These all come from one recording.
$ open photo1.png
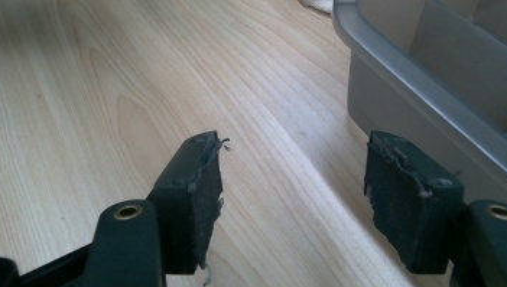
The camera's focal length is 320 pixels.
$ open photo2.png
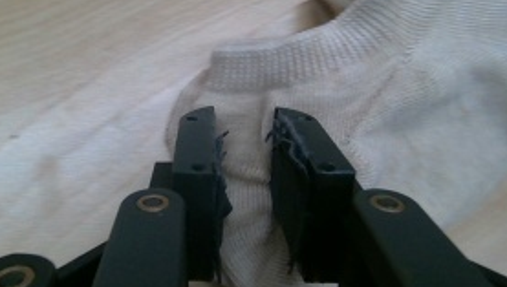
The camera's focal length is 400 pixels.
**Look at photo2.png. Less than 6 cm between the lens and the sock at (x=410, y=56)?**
no

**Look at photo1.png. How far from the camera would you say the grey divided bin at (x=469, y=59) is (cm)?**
15.1 cm

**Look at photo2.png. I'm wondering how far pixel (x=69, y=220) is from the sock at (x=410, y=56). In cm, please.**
9.9 cm

